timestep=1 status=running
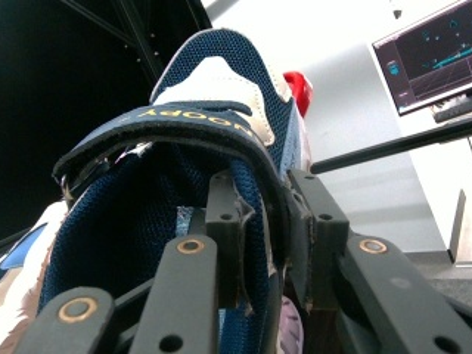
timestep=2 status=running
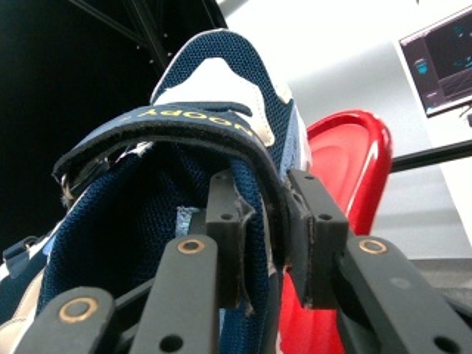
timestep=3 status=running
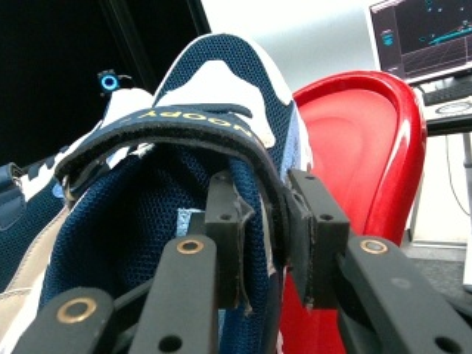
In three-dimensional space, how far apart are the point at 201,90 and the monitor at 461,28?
1.47 metres

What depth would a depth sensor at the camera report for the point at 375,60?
Estimated at 1.38 metres.

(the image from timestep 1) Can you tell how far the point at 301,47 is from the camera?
Somewhere near 1.63 metres.

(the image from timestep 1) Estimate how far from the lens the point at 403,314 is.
The depth is 0.05 metres.

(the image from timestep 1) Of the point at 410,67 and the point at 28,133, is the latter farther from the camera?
no

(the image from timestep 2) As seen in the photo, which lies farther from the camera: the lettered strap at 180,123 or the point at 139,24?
Looks like the point at 139,24.

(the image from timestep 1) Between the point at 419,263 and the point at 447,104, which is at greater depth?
The farther one is the point at 419,263.

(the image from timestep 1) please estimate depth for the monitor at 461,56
About 1.32 metres from the camera.

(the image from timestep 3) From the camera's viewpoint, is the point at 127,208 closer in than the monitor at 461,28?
yes

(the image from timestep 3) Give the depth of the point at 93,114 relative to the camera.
1.20 metres or so.

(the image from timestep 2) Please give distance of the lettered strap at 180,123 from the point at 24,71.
They're about 1.26 metres apart.

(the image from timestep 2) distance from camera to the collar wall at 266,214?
Looks like 0.10 metres.

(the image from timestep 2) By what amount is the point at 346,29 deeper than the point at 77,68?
It's 0.26 metres farther away.

